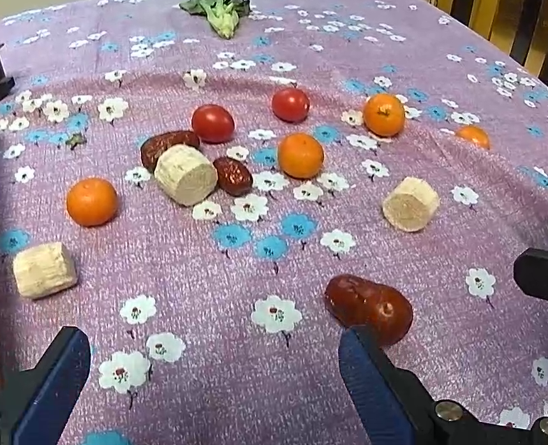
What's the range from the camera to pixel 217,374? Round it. 7 inches
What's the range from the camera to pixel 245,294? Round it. 8 inches
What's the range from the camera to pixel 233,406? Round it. 7 inches
